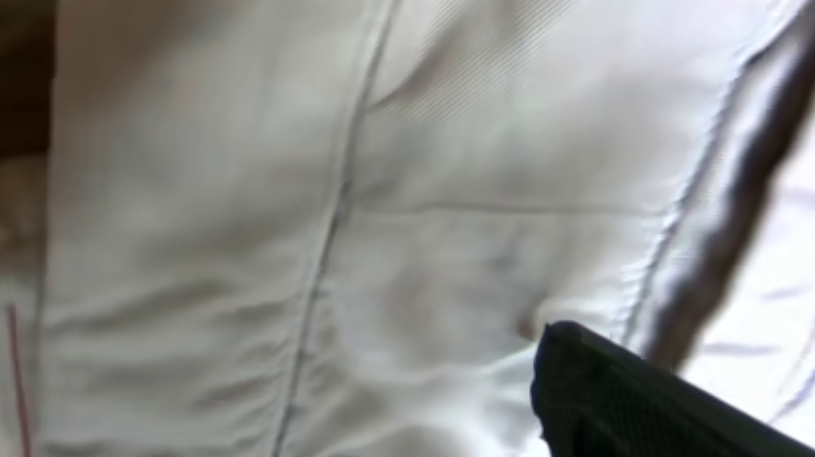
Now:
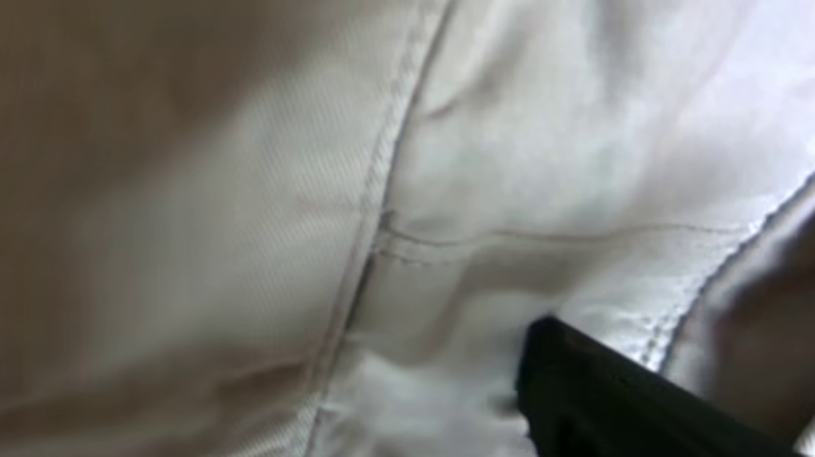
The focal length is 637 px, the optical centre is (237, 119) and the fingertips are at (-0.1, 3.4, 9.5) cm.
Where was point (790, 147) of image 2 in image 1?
[679, 135]
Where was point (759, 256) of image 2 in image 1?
[685, 243]
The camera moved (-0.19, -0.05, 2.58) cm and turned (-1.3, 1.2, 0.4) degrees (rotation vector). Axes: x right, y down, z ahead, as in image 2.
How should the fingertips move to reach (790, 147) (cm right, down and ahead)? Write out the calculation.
Match in image 1: (679, 135)
Lens distortion: small
Corrected for the turn = (679, 135) rotated by (1.3, -1.2, -0.4) degrees = (659, 117)
Parallax in x = 659 - 790 = -131 px
Pixels from centre = 659 - 237 = 422 px
Depth = (focal length * move right - pixels from centre * move ahead) / parallax = (637 * (-0.19) - 422 * 2.58) / (-131) = (-121.03 - 1088.76) / (-131) = -1209.79 / (-131) = 9.2 cm
Right of the camera: about 8.2 cm
Down from the camera: about 0.4 cm
From the fingertips = (right, down, depth) - fingertips = (8.2, 0.4, 9.2) - (-0.1, 3.4, 9.5) = (8.3, -3.0, -0.3) cm
Between the fingers? no
